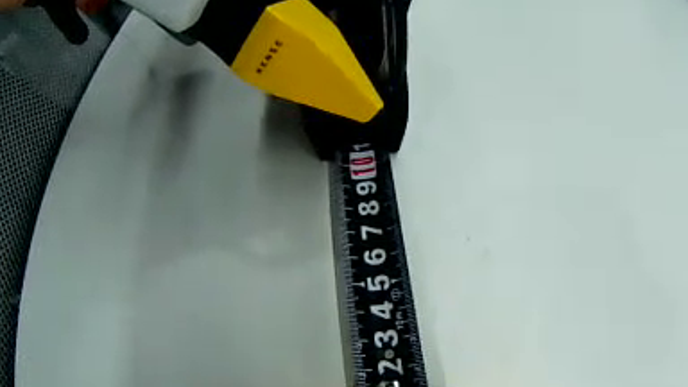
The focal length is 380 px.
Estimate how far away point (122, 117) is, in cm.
18.6
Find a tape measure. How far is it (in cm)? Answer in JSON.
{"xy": [375, 292], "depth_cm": 12.7}
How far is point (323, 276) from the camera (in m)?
0.144
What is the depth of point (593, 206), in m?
0.158
